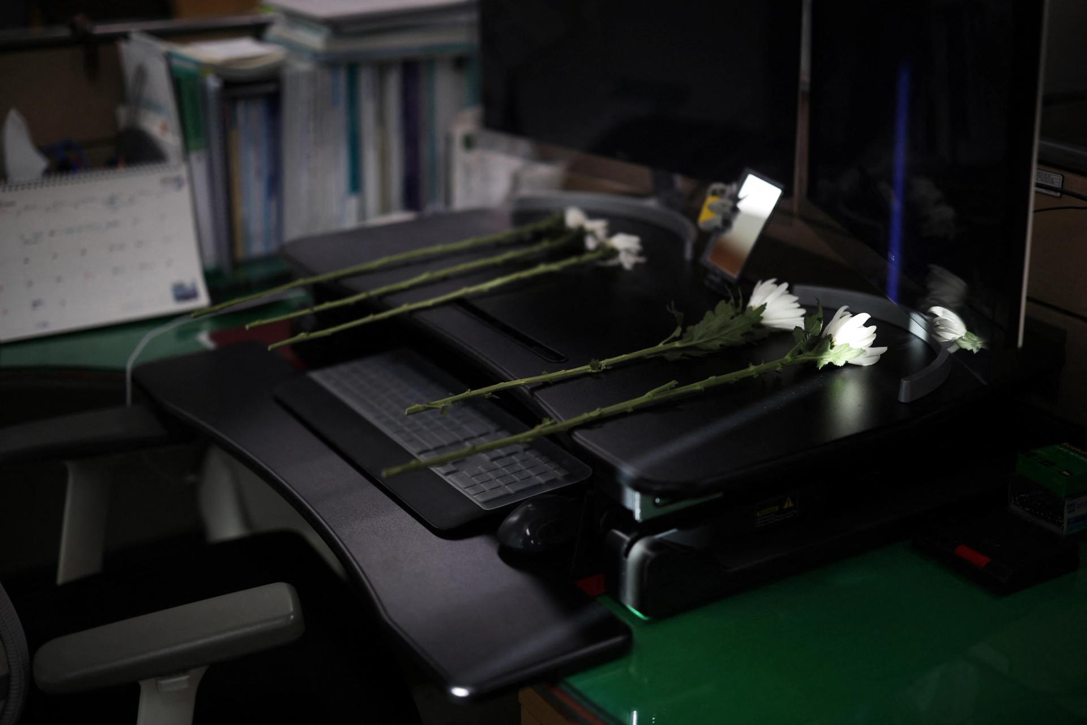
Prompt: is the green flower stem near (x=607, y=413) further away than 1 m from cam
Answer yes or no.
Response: Yes

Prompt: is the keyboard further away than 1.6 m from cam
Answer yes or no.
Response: Yes

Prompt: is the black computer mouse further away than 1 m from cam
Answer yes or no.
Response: Yes

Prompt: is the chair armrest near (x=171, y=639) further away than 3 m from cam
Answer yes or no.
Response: No

